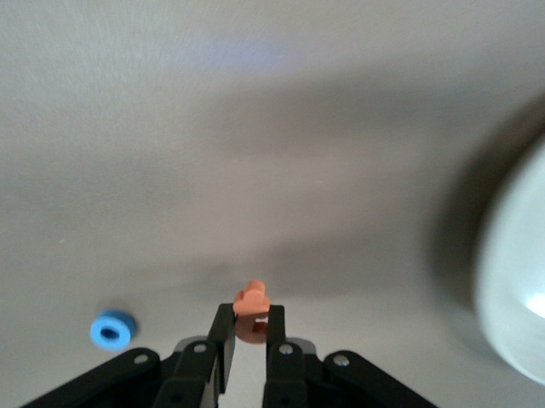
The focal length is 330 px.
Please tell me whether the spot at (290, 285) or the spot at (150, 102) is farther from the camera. spot at (290, 285)
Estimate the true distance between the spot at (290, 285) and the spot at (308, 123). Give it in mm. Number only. 94
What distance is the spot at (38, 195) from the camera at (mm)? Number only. 174
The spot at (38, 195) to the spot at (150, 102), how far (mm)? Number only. 81
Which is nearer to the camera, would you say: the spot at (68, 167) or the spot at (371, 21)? spot at (371, 21)
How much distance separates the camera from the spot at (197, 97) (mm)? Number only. 156
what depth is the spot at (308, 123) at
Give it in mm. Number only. 161
